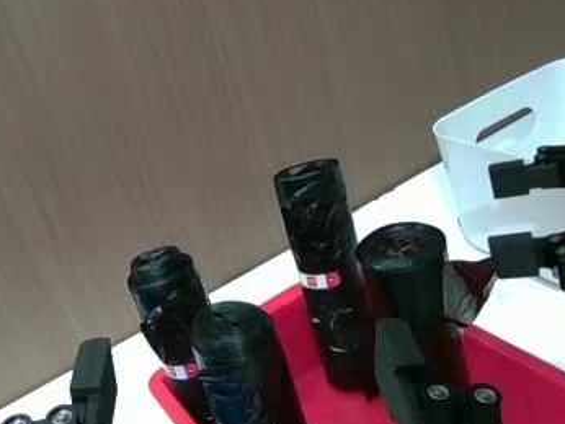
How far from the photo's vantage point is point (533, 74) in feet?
2.048

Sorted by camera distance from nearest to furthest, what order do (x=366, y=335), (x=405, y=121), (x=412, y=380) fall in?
(x=412, y=380) → (x=366, y=335) → (x=405, y=121)

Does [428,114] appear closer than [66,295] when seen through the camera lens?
No

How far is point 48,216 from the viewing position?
532mm

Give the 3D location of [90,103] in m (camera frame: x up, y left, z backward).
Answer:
(0.091, 0.162, -0.526)

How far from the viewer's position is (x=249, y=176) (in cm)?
63.1

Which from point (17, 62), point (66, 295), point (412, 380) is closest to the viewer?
point (412, 380)

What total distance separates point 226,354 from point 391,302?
3.33 inches

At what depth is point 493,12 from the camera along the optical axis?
2.444 ft

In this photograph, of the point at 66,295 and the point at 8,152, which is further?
the point at 66,295

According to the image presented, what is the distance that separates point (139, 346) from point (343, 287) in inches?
9.47

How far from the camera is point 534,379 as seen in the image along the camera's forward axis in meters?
0.372

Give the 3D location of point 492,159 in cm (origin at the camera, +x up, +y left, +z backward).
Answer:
(4.2, -16.0, -51.1)

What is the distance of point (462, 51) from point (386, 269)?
493 millimetres

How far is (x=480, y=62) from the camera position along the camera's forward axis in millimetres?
757

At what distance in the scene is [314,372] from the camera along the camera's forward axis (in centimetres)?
49.8

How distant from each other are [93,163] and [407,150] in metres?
0.358

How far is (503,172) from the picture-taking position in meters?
0.355

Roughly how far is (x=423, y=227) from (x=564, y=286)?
2.97 inches

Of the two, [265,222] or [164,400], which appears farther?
[265,222]

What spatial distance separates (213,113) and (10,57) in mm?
188

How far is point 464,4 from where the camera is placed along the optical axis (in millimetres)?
717

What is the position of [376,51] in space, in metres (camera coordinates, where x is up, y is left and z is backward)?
(0.169, -0.098, -0.671)
